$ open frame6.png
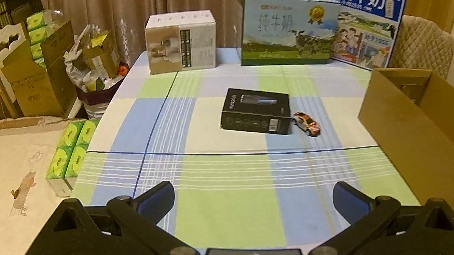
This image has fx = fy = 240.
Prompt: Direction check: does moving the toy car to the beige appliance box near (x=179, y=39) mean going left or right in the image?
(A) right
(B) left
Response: B

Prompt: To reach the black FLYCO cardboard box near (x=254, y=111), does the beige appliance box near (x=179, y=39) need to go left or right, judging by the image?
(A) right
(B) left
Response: A

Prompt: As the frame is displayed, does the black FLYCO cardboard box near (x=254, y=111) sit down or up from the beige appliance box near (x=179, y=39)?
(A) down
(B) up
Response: A

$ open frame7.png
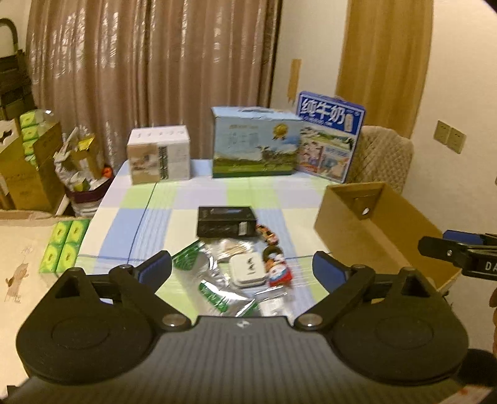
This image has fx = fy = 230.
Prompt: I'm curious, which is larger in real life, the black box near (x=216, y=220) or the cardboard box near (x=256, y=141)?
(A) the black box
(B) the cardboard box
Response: B

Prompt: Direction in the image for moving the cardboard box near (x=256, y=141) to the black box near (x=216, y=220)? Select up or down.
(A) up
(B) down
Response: B

